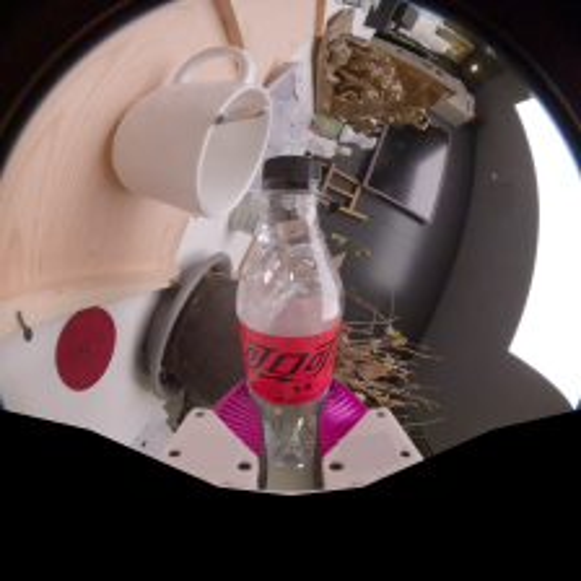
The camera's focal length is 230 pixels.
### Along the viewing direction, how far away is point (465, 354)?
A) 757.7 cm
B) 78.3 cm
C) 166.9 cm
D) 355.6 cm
C) 166.9 cm

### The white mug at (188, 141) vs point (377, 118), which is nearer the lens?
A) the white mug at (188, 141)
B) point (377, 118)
A) the white mug at (188, 141)

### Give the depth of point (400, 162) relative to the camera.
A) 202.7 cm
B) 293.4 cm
A) 202.7 cm

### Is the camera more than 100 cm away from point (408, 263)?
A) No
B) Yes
B) Yes

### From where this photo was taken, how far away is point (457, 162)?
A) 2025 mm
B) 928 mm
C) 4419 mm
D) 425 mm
A) 2025 mm

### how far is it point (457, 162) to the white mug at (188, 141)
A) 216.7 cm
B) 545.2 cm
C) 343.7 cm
C) 343.7 cm

